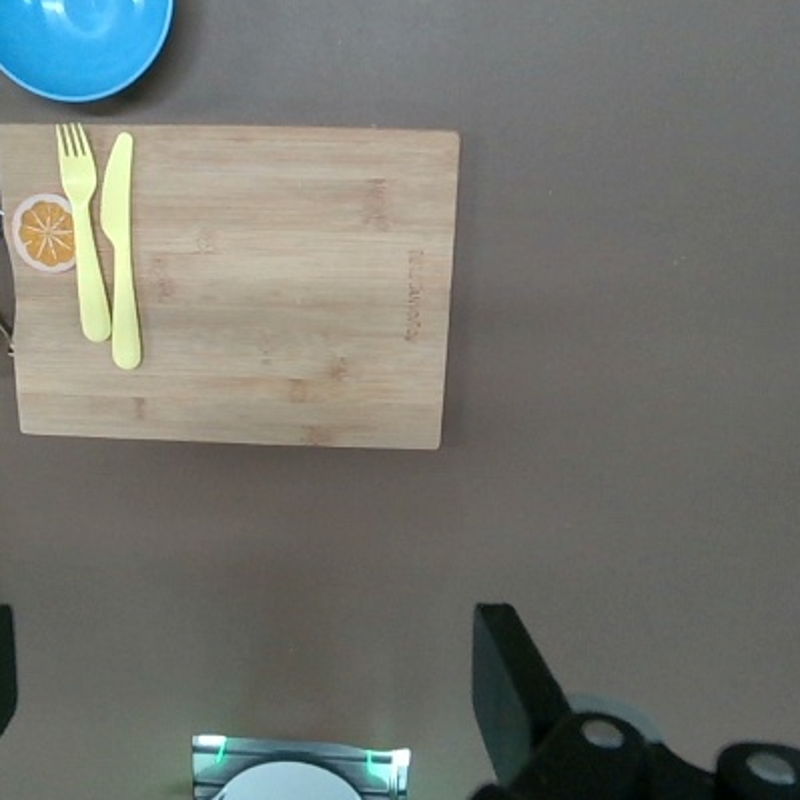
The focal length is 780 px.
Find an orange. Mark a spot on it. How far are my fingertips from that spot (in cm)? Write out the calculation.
Where the fingertips would meet: at (246, 621), depth ≈ 16.4 cm
Orange: at (41, 219), depth ≈ 56.0 cm
Ahead = object depth - fingertip depth = 56.0 - 16.4 = 39.6 cm
Right of the fingertips ≈ -17.3 cm
Down from the fingertips ≈ -14.0 cm
Straight-line distance = √(ahead² + right² + down²) = √(39.6² + (-17.3)² + (-14.0)²) = 45.4 cm
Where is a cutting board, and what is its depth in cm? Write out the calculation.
Pixel: (295, 247)
Edges: (15, 278), (450, 290)
Apparent size = √((450 - 15)² + (290 - 278)²) = 435 px
Actual size ≈ 31.9 cm
Distance = focal length · actual size / apparent size = 780 · 31.9 / 435 = 57.2 cm
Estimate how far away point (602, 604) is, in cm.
63.2
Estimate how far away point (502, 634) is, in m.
0.134
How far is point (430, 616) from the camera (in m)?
0.642
